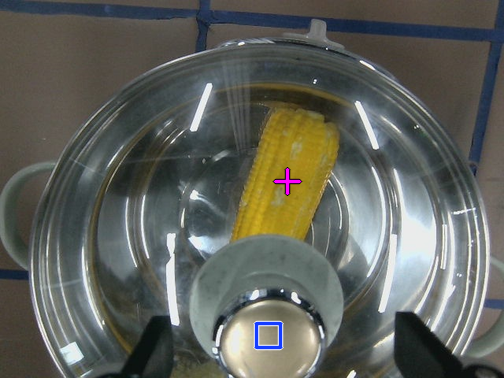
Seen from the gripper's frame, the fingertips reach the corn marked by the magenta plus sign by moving 1 cm to the right, 6 cm up and 7 cm forward.
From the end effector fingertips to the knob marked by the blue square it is 2 cm.
